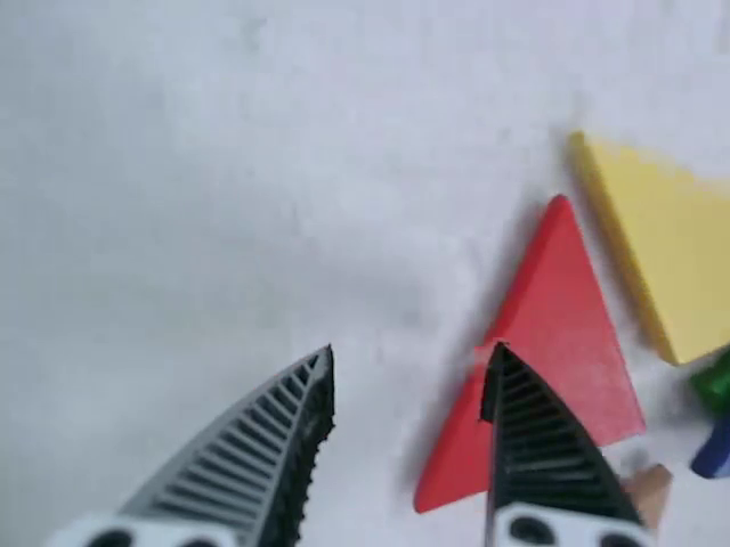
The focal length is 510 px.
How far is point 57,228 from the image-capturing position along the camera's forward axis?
137 mm

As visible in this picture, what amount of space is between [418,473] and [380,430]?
0.017m

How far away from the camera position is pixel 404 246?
141 millimetres

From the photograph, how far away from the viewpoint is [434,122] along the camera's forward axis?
138mm

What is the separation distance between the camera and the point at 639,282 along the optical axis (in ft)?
0.454

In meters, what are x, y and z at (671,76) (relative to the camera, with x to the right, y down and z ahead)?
(0.083, -0.054, 0.140)

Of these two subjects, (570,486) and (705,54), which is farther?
(705,54)

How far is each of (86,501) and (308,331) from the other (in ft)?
0.262

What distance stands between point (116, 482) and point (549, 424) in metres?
0.119

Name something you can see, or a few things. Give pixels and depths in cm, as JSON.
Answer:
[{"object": "red triangle", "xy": [560, 331], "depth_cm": 13.6}]

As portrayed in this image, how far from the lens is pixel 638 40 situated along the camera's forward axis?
0.139 metres

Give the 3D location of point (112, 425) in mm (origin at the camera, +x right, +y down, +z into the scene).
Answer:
(-70, 42, 144)

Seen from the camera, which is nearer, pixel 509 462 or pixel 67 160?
pixel 509 462

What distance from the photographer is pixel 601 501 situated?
80mm

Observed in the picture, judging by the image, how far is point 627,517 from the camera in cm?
7.6

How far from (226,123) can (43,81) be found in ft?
0.156

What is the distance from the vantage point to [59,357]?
0.463 ft
